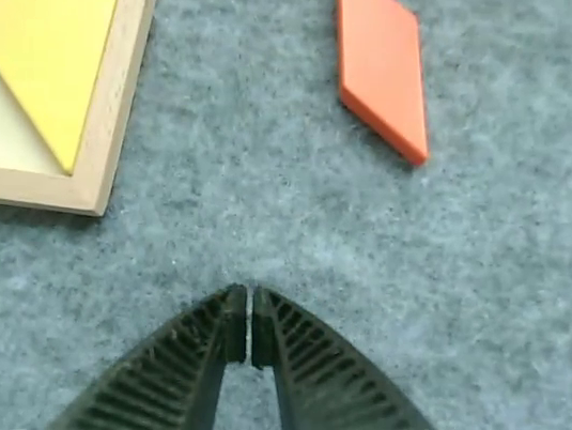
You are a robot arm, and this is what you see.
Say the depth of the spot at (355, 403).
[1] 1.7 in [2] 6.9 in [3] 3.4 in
[3] 3.4 in
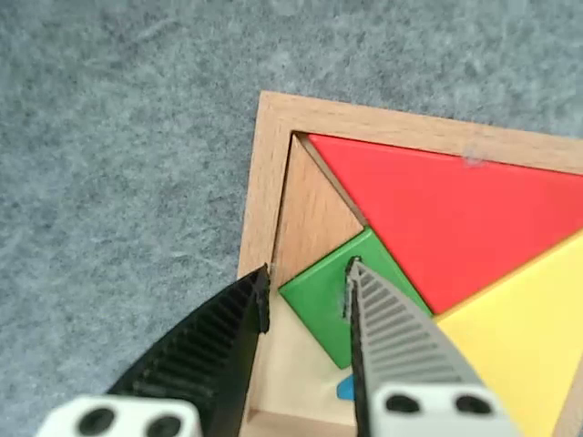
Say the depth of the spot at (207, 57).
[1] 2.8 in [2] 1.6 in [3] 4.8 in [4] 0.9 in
[3] 4.8 in
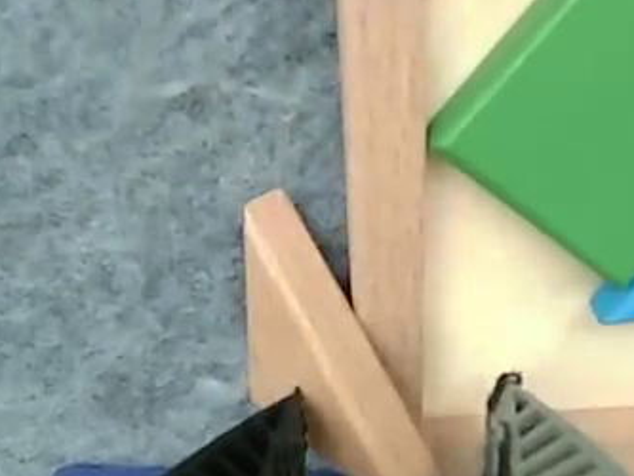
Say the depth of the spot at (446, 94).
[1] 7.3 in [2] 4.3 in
[2] 4.3 in
